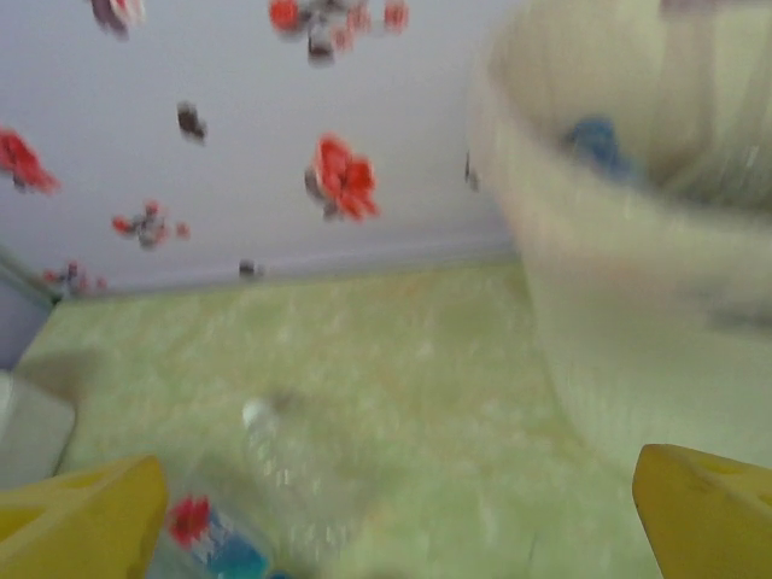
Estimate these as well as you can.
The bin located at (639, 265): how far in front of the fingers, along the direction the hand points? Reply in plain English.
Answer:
For the fingertips to be even with the bin located at (639, 265), the arm must advance 84 millimeters.
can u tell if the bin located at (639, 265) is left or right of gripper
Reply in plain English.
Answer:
Horizontally, the bin located at (639, 265) is offset from the gripper to the right.
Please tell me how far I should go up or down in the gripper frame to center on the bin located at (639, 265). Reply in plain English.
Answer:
In the tool frame, the bin located at (639, 265)'s up/down displacement from the approach line is 11 millimeters up.
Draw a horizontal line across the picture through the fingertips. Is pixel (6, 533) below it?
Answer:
Yes.
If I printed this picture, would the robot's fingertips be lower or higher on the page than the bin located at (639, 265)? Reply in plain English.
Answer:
In the picture, the robot's fingertips appear lower than the bin located at (639, 265).
